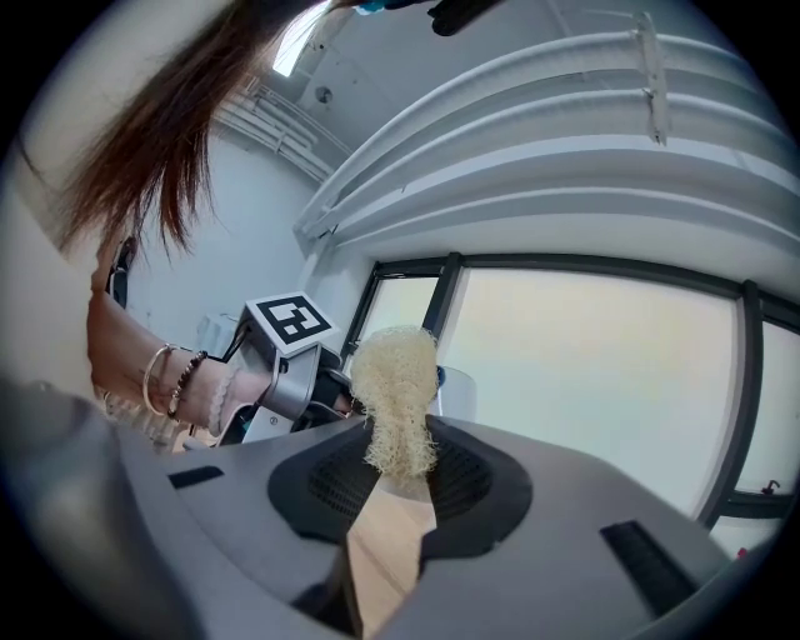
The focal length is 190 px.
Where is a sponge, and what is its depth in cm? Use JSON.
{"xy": [393, 393], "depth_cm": 10.5}
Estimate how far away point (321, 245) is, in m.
2.046
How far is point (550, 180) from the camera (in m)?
0.567
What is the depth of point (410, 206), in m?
1.152
